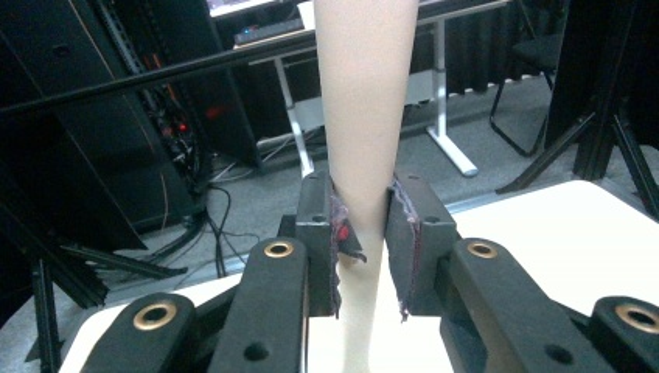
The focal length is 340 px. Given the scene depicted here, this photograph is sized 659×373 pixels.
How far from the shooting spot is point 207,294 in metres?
0.483

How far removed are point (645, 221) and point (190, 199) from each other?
1448mm

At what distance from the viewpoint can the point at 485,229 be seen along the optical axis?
0.484m

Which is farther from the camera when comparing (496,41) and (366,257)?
(496,41)

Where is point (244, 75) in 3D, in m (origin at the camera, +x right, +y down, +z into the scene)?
(-0.450, -0.599, 1.817)

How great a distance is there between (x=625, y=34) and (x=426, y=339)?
1249mm

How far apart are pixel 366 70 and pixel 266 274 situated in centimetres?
4.7

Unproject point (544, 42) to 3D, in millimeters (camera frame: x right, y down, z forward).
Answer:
(999, -661, 1538)

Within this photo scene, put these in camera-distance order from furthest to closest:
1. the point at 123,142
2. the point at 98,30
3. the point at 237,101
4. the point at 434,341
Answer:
the point at 237,101
the point at 123,142
the point at 98,30
the point at 434,341

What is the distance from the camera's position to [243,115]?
1.548m

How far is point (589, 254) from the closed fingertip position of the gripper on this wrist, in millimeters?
449

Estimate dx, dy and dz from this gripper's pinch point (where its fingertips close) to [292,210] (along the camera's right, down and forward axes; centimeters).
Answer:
(-16.9, 10.4, 141.1)

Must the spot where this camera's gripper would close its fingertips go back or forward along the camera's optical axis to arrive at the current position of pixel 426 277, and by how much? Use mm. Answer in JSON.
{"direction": "back", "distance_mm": 31}

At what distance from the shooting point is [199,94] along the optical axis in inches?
66.53

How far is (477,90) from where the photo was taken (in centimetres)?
223.0

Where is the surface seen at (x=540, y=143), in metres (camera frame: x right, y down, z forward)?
(1.024, -0.204, 1.615)

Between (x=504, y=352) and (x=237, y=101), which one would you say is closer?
(x=504, y=352)

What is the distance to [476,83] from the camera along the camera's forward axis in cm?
217.9

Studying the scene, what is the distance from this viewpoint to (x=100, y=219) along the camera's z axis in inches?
46.85

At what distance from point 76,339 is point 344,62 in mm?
575

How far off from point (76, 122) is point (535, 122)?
2137 mm

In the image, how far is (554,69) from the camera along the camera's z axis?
1.354 m

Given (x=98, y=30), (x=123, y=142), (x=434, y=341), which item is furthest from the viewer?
(x=123, y=142)

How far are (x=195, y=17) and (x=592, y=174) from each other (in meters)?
1.732

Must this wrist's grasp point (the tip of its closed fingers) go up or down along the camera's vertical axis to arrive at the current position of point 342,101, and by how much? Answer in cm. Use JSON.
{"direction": "up", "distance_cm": 2.6}

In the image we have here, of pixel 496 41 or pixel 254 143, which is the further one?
pixel 496 41

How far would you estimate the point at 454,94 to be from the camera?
7.359ft
